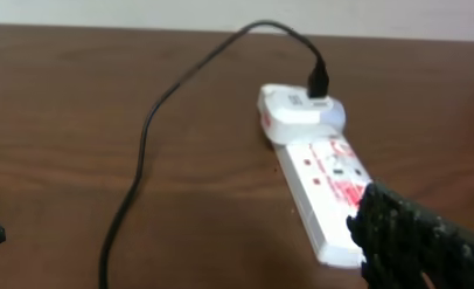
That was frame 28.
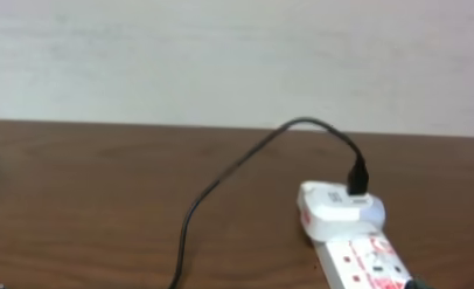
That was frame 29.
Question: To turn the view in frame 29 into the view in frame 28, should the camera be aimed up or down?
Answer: down

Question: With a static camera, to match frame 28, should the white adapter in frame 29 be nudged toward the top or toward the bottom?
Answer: toward the top

